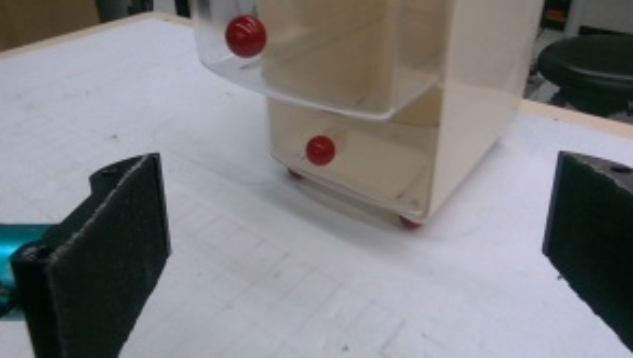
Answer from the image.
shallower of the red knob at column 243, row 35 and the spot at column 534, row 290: red knob at column 243, row 35
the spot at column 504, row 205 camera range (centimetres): 30
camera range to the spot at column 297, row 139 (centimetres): 31
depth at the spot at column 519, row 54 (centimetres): 32
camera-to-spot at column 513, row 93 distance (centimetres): 33
